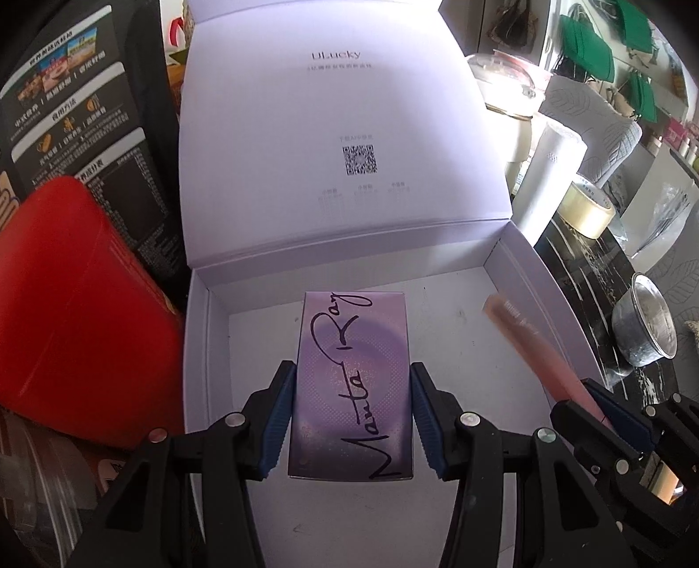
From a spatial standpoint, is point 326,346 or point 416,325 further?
point 416,325

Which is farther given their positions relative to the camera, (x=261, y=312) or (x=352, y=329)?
(x=261, y=312)

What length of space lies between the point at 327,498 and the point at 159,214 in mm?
206

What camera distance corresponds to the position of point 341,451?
9.1 centimetres

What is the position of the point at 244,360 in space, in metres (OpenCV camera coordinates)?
(-0.070, 0.051, 0.167)

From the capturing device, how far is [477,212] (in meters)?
0.167

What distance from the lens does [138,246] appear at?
0.453 feet

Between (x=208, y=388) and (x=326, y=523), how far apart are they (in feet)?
0.337

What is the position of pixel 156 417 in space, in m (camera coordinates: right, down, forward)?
(-0.095, 0.063, 0.096)

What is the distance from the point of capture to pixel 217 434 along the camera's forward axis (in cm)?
6.5

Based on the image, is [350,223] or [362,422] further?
[350,223]

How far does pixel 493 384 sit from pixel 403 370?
95 millimetres

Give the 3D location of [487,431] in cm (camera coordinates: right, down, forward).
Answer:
(4.2, 4.4, 6.6)

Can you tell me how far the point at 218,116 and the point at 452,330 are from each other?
21.7 cm

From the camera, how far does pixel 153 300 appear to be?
0.103m

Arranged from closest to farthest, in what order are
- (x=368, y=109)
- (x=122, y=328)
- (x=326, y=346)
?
(x=122, y=328) → (x=326, y=346) → (x=368, y=109)

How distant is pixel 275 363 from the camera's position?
167 millimetres

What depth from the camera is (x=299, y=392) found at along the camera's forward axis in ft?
0.344

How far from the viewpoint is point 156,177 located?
0.132 metres

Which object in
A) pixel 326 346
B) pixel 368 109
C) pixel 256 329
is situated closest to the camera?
pixel 326 346

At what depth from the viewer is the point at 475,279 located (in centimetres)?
20.8

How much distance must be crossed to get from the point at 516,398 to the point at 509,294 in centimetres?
8.1

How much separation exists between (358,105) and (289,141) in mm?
51
